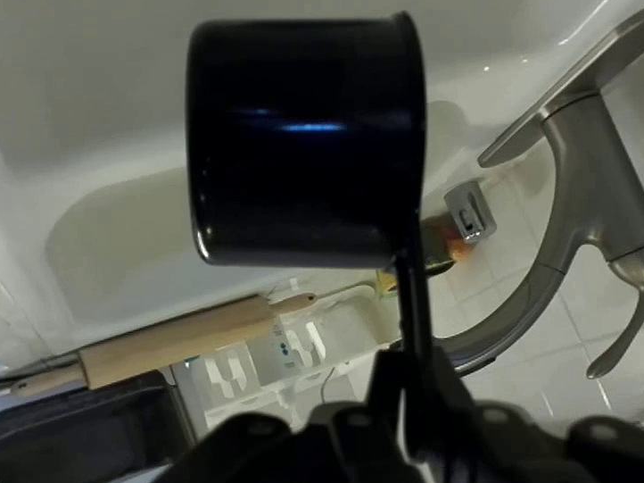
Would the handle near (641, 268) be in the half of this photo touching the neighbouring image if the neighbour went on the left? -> no
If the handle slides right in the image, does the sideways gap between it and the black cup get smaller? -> no
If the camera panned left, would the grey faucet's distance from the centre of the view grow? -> yes
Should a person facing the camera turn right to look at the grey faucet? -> no
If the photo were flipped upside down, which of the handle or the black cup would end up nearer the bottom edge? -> the black cup
